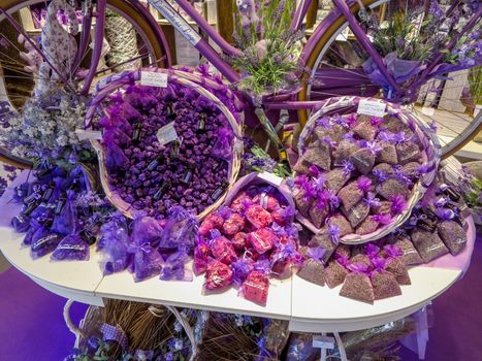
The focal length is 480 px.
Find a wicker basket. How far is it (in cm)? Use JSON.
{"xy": [174, 78], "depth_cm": 128.5}
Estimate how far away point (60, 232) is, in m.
1.335
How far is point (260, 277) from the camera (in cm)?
119.4
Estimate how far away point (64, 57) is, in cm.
144.4
